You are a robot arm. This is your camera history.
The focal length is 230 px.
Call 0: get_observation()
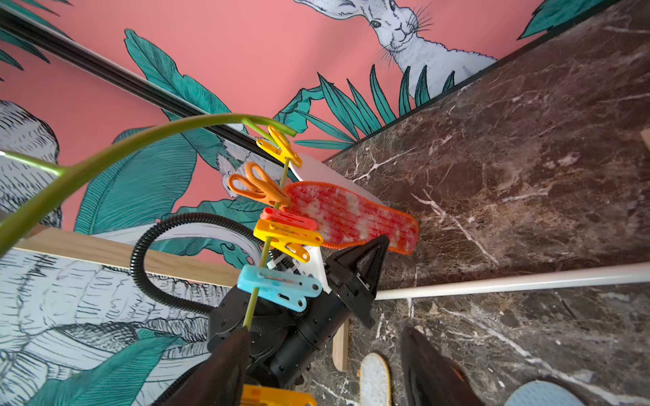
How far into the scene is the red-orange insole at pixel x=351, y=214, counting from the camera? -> 11.0 in
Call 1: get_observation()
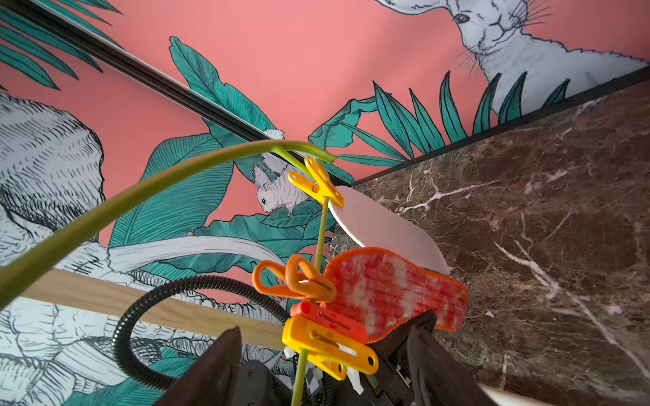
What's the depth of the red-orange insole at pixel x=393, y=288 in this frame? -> 8.3 in
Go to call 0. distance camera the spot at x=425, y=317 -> 12.6 in
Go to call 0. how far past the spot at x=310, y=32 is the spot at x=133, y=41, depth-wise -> 4.0 in
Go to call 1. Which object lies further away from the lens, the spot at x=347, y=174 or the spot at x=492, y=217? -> The spot at x=347, y=174
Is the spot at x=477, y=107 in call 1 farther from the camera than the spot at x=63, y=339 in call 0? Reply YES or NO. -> NO
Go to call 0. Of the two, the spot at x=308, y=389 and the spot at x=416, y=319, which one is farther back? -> The spot at x=308, y=389
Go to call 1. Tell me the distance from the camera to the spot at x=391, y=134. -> 19.5 in
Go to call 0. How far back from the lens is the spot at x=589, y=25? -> 10.6 in
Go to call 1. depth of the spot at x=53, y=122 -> 19.4 in
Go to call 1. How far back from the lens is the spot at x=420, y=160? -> 20.2 in
